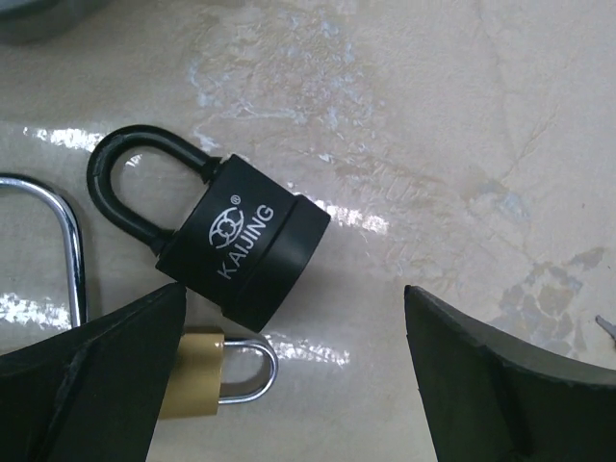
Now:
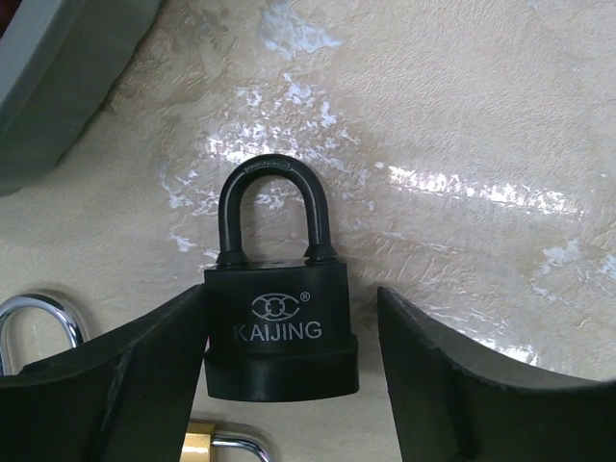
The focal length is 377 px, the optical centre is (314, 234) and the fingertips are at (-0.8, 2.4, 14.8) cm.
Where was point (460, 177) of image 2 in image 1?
[432, 123]
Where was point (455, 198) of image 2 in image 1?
[429, 138]
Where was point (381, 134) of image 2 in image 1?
[385, 79]
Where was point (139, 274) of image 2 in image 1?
[152, 170]
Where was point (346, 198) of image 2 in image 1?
[356, 125]
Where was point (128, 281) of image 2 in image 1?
[139, 176]
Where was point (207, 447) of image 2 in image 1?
[222, 342]
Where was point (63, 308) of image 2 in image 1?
[58, 193]
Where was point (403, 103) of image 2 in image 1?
[402, 59]
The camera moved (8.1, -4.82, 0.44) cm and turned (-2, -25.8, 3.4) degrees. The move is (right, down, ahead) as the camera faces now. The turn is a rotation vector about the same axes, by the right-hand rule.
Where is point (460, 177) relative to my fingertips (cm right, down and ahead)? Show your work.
In image 1: (432, 123)
Lens distortion: small
Corrected for the turn = (432, 123) rotated by (2, 25.8, -3.4) degrees = (660, 57)
Parallax in x = 660 - 460 = 200 px
Pixels from centre = 660 - 314 = 346 px
Depth = (focal length * move right - pixels from centre * move ahead) / parallax = (377 * 8.1 - 346 * 0.44) / 200 = (3053.7 - 152.24) / 200 = 2901.46 / 200 = 14.5 cm
Right of the camera = (x - centre x) * depth / focal length = (460 - 314) * 14.5 / 377 = 5.6 cm
Down from the camera = (y - centre y) * depth / focal length = (177 - 234) * 14.5 / 377 = -2.2 cm
From the fingertips = (right, down, depth) - fingertips = (5.6, -2.2, 14.5) - (-0.8, 2.4, 14.8) = (6.4, -4.6, -0.3) cm
Between the fingers? no
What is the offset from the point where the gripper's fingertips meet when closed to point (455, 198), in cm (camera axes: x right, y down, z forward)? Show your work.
In image 1: (429, 138)
Lens distortion: small
Corrected for the turn = (429, 138) rotated by (2, 25.8, -3.4) degrees = (656, 78)
Parallax in x = 656 - 455 = 201 px
Pixels from centre = 656 - 314 = 342 px
Depth = (focal length * move right - pixels from centre * move ahead) / parallax = (377 * 8.1 - 342 * 0.44) / 201 = (3053.7 - 150.48) / 201 = 2903.22 / 201 = 14.4 cm
Right of the camera = (x - centre x) * depth / focal length = (455 - 314) * 14.4 / 377 = 5.4 cm
Down from the camera = (y - centre y) * depth / focal length = (198 - 234) * 14.4 / 377 = -1.4 cm
From the fingertips = (right, down, depth) - fingertips = (5.4, -1.4, 14.4) - (-0.8, 2.4, 14.8) = (6.2, -3.8, -0.4) cm
Between the fingers? no
